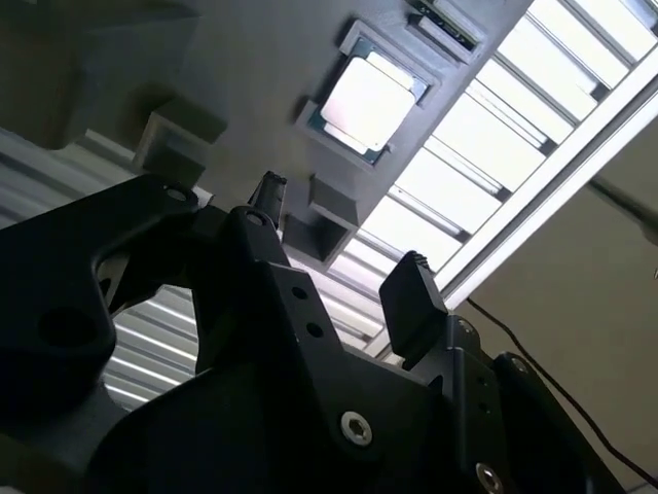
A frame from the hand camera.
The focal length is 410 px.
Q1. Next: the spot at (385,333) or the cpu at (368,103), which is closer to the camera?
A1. the cpu at (368,103)

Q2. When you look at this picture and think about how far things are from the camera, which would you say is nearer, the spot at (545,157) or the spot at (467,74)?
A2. the spot at (467,74)

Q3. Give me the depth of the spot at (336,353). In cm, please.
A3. 7.5 centimeters

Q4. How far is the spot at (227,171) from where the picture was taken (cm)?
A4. 25.9 centimeters

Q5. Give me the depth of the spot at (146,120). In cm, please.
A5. 24.1 centimeters

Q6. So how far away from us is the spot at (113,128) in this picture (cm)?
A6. 24.4 centimeters

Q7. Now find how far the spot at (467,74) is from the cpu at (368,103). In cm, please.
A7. 6.0 centimeters

